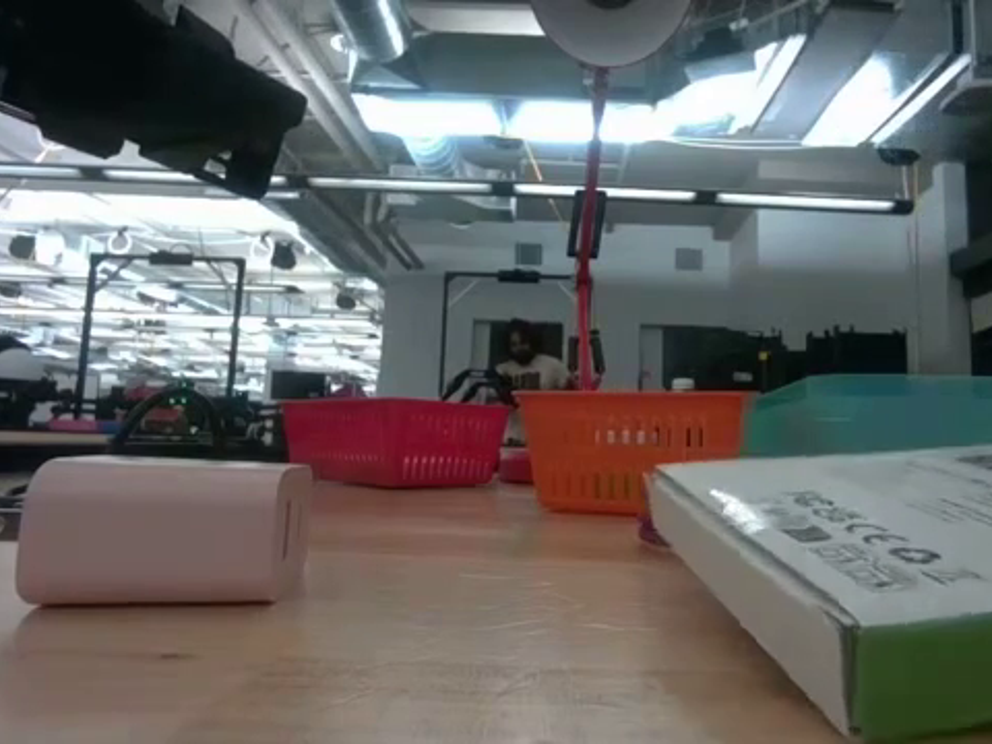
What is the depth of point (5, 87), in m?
0.23
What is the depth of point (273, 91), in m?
0.23
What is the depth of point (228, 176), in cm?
33.4
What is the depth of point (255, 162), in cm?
34.0
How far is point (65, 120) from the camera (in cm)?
22.6
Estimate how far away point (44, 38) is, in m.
0.21
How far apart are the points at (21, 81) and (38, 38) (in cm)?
3.1
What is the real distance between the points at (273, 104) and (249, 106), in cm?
0.8
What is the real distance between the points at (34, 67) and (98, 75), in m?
0.02
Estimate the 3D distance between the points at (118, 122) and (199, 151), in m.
0.03
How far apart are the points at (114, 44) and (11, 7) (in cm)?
2.8
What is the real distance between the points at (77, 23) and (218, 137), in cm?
5.0
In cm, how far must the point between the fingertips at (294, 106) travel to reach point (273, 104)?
0.7
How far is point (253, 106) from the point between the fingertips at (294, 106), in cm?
1.3
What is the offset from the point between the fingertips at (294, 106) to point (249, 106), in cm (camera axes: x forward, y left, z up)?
-0.5, 1.4, -0.2
